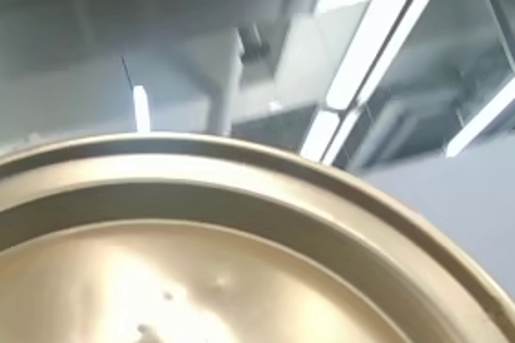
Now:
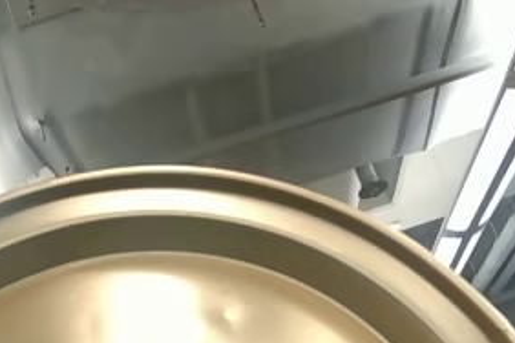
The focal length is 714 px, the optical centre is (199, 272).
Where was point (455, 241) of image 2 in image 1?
[333, 118]
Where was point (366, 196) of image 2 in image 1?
[247, 61]
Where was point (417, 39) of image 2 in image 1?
out of view
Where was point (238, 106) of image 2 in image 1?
out of view
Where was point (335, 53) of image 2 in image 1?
out of view
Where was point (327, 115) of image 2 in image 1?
out of view
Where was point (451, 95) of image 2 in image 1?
out of view
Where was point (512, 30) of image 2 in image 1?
out of view
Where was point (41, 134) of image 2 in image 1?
out of view
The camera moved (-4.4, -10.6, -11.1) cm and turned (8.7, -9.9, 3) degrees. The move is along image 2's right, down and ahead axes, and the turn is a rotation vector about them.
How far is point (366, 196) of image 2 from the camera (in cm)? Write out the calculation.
In image 1: (247, 61)
Lens distortion: small
Without the rotation = (247, 61) rotated by (-8.7, 9.9, -3) degrees = (362, 166)
Shift in y = 166 − 196 = -30 px
Pixels from centre = 166 − 272 = -106 px
Depth = (focal length × move down − pixels from centre × move ahead) ÷ shift = (714 × (-10.6) − (-106) × (-11.1)) ÷ (-30) = (-7568.4 − 1176.6) ÷ (-30) = -8745 ÷ (-30) = 291.5 cm
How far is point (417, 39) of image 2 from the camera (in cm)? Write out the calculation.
In image 1: out of view, so can't triangulate
Depth by eye ≈ 199.2 cm
